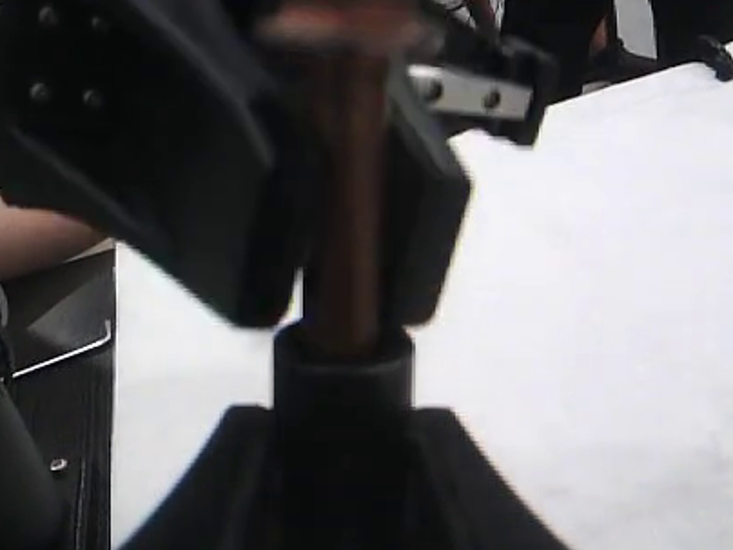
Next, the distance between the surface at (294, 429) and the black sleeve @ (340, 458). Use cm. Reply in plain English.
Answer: The distance separating the surface at (294, 429) and the black sleeve @ (340, 458) is roughly 0.6cm.
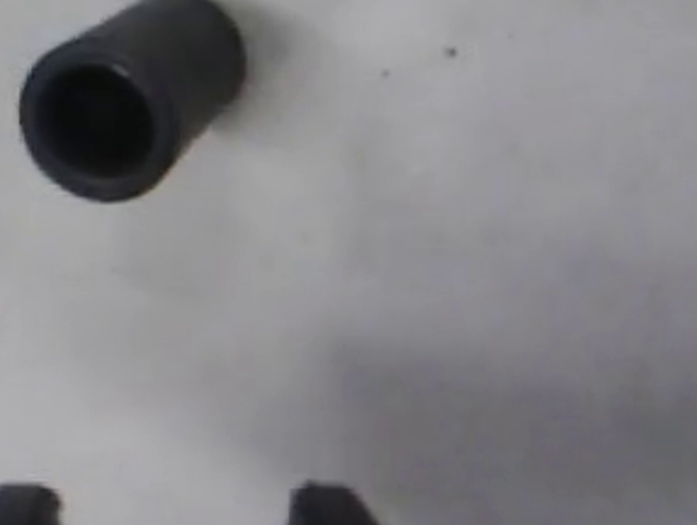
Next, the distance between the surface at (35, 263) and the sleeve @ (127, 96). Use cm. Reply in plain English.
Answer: The distance separating the surface at (35, 263) and the sleeve @ (127, 96) is roughly 4.3cm.
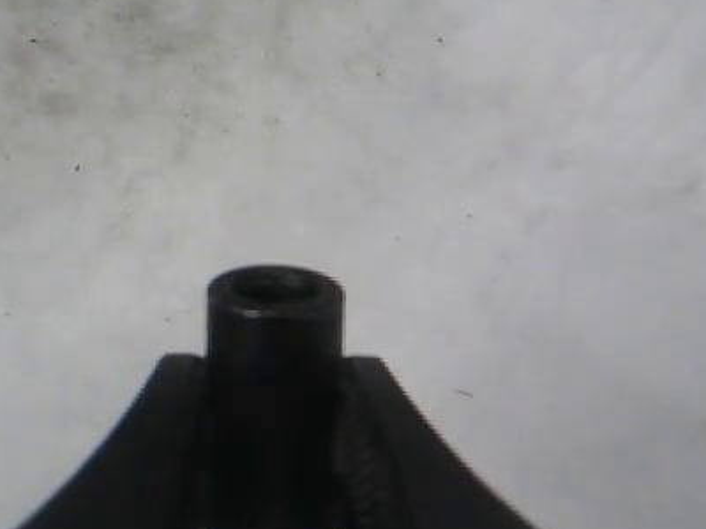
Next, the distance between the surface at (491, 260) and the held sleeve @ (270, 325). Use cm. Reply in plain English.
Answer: The distance separating the surface at (491, 260) and the held sleeve @ (270, 325) is roughly 16.3cm.
